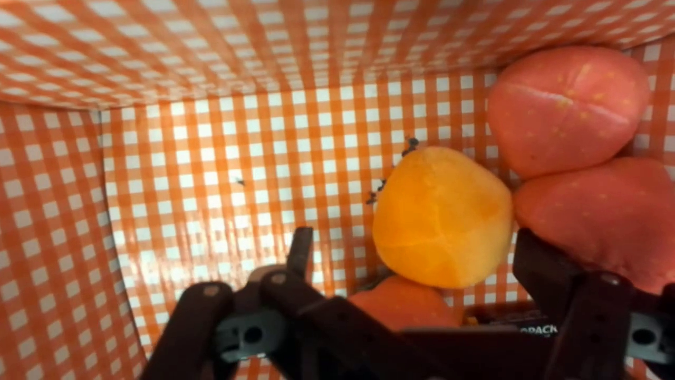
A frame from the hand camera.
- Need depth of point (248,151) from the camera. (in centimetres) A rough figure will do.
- 19 centimetres
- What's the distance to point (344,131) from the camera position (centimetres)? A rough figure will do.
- 19 centimetres
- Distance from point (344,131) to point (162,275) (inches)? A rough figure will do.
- 5 inches
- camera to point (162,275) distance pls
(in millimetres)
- 204 millimetres
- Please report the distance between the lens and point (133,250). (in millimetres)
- 200 millimetres
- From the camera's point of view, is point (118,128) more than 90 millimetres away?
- Yes
